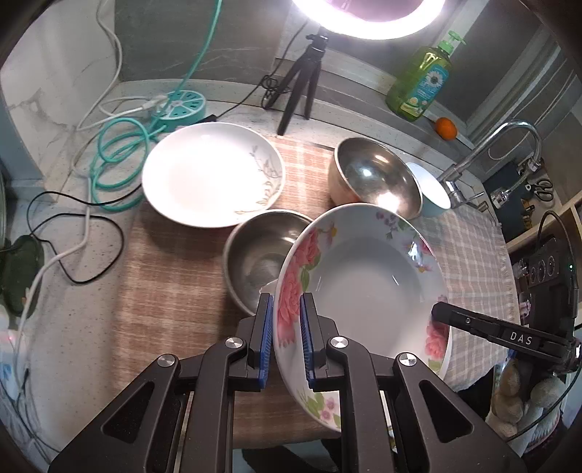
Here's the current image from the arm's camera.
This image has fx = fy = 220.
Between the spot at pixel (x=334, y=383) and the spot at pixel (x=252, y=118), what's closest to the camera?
the spot at pixel (x=334, y=383)

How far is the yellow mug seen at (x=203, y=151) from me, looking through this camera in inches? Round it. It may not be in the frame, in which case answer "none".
none

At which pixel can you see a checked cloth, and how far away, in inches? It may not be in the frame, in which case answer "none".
(x=174, y=276), 8 in

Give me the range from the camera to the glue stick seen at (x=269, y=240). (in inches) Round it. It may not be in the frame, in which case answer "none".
none

